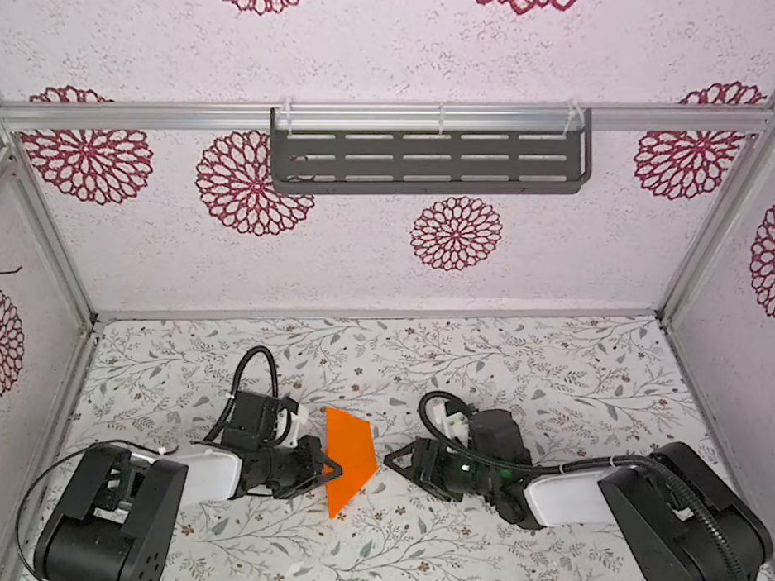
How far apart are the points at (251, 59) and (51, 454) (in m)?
0.724
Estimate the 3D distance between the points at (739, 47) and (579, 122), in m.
0.238
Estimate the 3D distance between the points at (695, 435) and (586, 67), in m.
0.633
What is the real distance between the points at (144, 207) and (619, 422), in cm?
92.2
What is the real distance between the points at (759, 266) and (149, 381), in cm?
107.8
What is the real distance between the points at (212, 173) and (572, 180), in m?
0.586
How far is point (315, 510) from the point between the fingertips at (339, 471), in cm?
7.3
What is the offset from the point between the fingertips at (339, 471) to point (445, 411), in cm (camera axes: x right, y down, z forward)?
16.2, -9.7, -3.6
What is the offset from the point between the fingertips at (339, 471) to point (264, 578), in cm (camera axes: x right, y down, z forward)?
-10.8, 14.5, -7.6
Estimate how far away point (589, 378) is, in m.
1.142
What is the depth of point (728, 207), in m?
1.060
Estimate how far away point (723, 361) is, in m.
1.121
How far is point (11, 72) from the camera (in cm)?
90.8
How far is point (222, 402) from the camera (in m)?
1.104
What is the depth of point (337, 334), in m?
1.213
